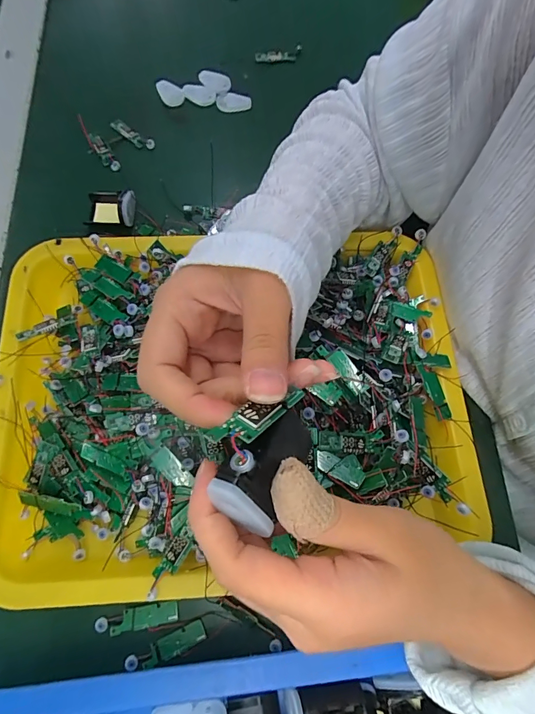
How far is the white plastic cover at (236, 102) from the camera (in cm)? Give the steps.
Edge pixels: (216, 104), (251, 100)
True span ≈ 3.7 cm
Apparent span = √((251 - 216)² + (104 - 100)²) = 35 px
Focal length ≈ 380 px
Distance from the camera = focal length · true span / apparent span = 380 · 3.7 / 35 = 40.2 cm
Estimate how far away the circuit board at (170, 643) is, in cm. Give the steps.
Edge pixels: (141, 663), (205, 628)
True span ≈ 4.8 cm
Apparent span = √((205 - 141)² + (663 - 628)²) = 73 px
Distance from the camera = focal length · true span / apparent span = 380 · 4.8 / 73 = 25.0 cm
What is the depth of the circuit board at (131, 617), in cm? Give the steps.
Edge pixels: (93, 626), (179, 612)
True span ≈ 5.7 cm
Apparent span = √((179 - 93)² + (626 - 612)²) = 87 px
Distance from the camera = focal length · true span / apparent span = 380 · 5.7 / 87 = 24.9 cm
